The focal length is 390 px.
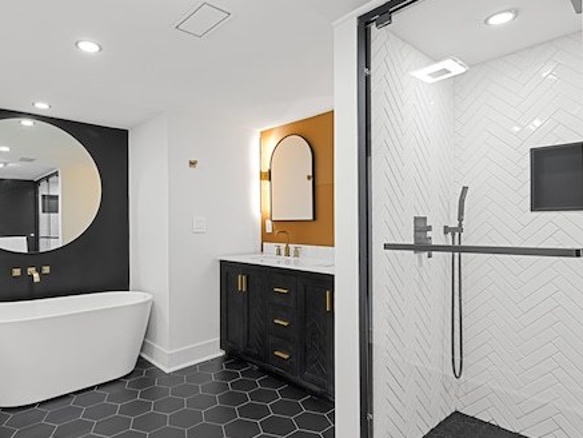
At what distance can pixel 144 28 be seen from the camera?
2038 millimetres

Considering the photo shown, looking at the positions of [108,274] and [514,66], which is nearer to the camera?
[514,66]

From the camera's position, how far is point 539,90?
1.90 metres

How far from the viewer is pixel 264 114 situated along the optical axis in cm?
367

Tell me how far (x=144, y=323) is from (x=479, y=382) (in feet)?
8.28

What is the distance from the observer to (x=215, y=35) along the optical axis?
2146mm

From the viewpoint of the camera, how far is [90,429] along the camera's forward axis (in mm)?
2329

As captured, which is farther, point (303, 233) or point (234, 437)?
point (303, 233)

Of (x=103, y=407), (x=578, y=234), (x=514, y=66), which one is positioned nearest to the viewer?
(x=578, y=234)

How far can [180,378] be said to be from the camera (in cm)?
315

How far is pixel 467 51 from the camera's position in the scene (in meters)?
2.01

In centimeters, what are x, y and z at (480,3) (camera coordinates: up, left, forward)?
(96, -83, 187)

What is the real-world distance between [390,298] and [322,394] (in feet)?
3.92

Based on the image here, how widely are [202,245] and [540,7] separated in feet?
9.57

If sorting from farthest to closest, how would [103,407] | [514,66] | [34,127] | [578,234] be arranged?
[34,127] → [103,407] → [514,66] → [578,234]

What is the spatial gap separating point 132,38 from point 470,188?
197cm

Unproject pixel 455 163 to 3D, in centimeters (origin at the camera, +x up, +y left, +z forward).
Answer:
(28, -82, 209)

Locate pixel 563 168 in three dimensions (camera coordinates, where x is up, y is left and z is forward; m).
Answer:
(0.21, -1.15, 1.80)

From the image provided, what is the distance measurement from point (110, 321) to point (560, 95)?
316cm

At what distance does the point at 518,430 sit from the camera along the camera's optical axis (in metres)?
2.02

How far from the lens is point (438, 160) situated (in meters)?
2.11

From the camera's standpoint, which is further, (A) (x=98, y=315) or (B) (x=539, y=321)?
(A) (x=98, y=315)

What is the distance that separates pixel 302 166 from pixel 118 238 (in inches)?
80.7
